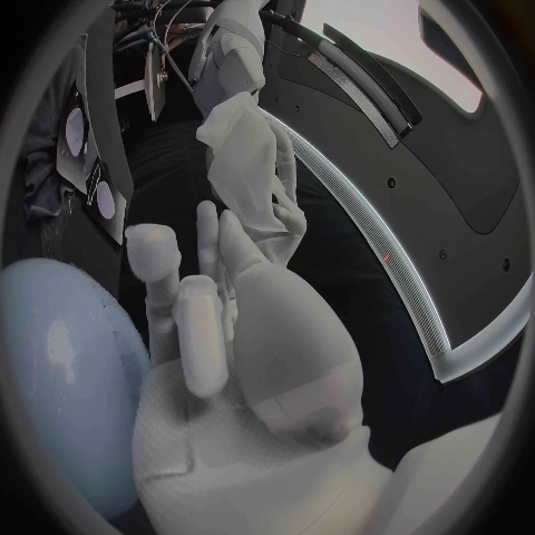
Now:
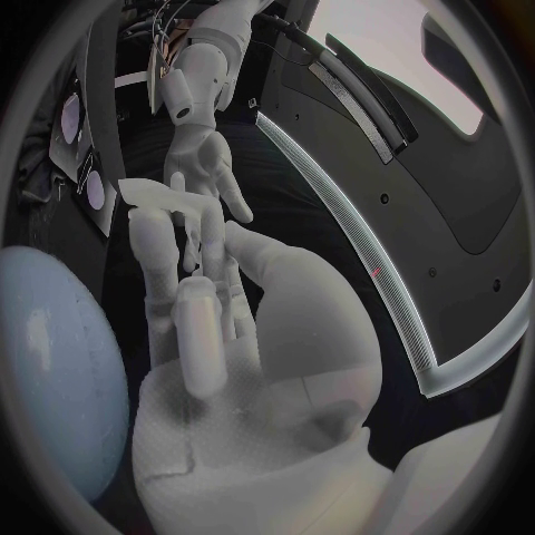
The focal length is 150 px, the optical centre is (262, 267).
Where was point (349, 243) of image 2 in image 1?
[358, 231]
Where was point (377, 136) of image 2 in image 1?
[381, 121]
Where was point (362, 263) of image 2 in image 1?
[372, 250]
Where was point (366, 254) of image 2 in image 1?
[375, 241]
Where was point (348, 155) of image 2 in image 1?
[351, 142]
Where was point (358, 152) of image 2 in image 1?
[361, 137]
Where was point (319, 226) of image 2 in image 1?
[327, 216]
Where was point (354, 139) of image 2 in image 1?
[357, 125]
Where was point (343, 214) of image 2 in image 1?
[351, 202]
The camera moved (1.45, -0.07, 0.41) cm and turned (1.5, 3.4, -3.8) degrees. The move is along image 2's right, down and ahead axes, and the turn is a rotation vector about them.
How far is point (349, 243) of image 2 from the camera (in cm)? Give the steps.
Match in image 1: (358, 231)
Lens distortion: too large to triangulate
Depth by eye ~ 130.3 cm
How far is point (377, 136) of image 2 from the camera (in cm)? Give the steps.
Match in image 1: (381, 121)
Lens distortion: too large to triangulate
Depth by eye ~ 30.0 cm
